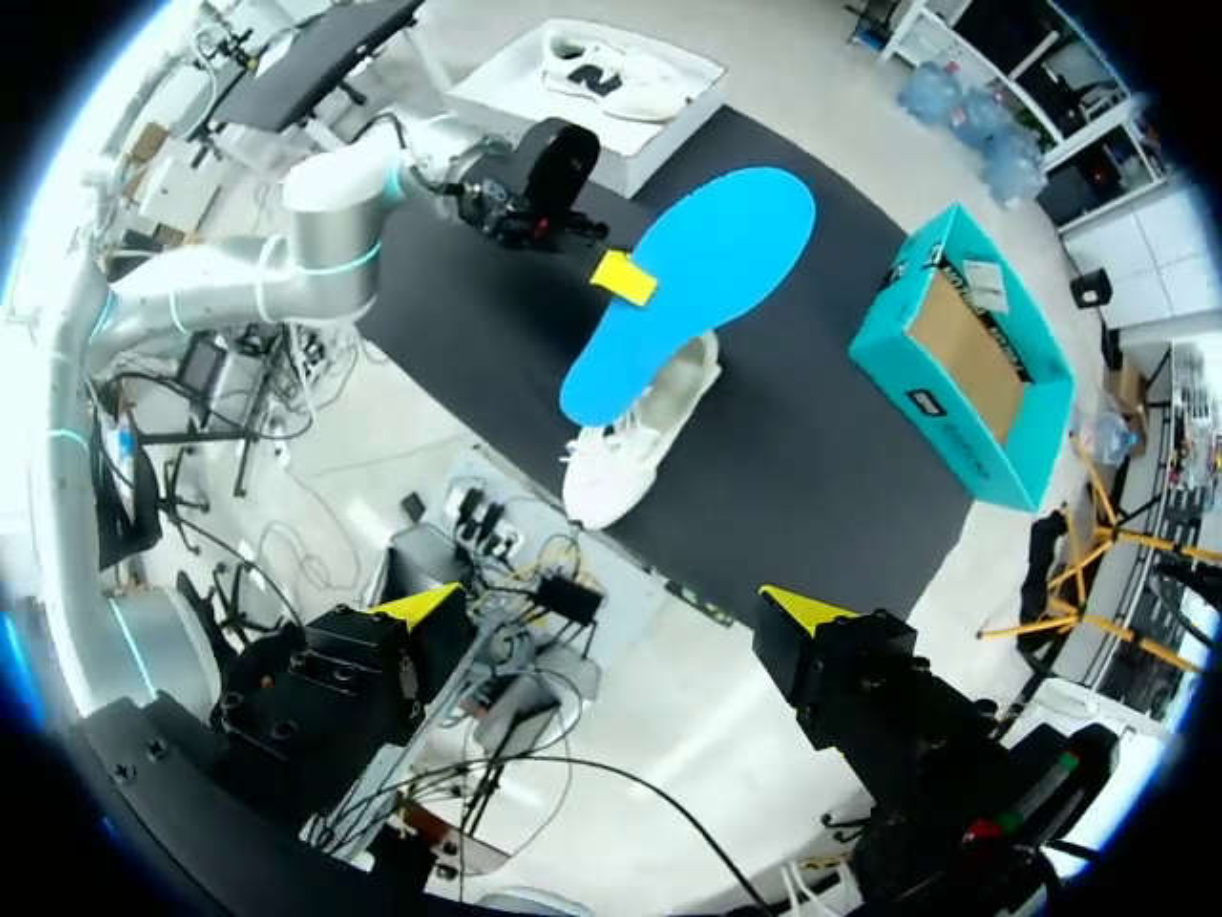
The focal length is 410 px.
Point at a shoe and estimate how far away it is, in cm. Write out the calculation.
Position in the image: (613, 459)
Opposite edges: (566, 509), (717, 358)
Size in the image = √((717 - 566)² + (509 - 358)²) = 214 px
Physical size ≈ 26.0 cm
Depth = focal length × physical size / size in the image = 410 × 26.0 / 214 = 49.8 cm
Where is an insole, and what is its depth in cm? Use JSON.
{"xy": [732, 239], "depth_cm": 22.6}
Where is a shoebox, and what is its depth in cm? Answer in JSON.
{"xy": [621, 170], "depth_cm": 46.3}
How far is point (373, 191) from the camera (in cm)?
25.4
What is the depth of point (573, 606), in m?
1.183
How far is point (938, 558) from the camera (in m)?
0.521
